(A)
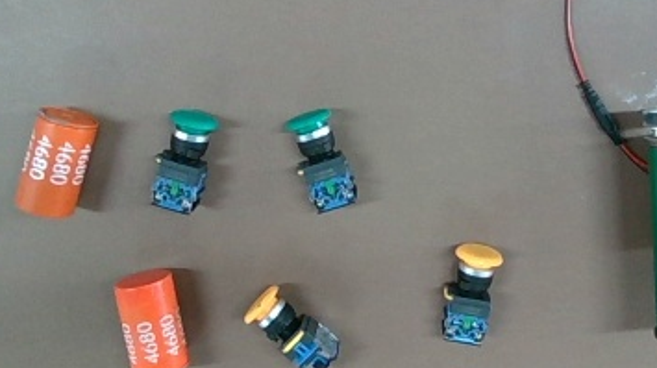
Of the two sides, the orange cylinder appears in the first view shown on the left.
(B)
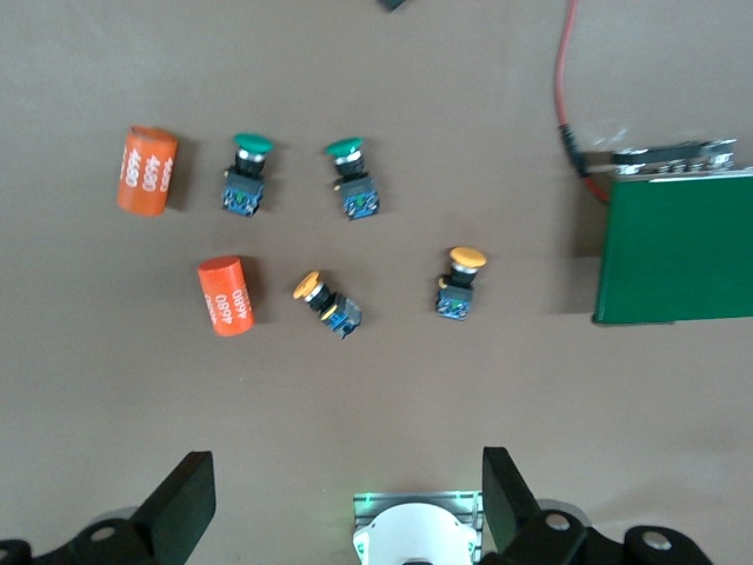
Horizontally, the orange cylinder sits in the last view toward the left.
